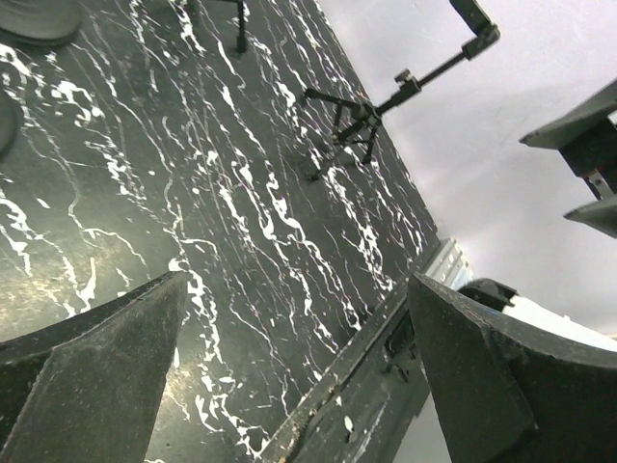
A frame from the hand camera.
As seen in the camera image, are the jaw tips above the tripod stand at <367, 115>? no
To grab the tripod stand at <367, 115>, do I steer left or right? right
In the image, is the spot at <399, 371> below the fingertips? yes
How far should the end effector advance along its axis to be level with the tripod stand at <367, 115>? 0.397 meters
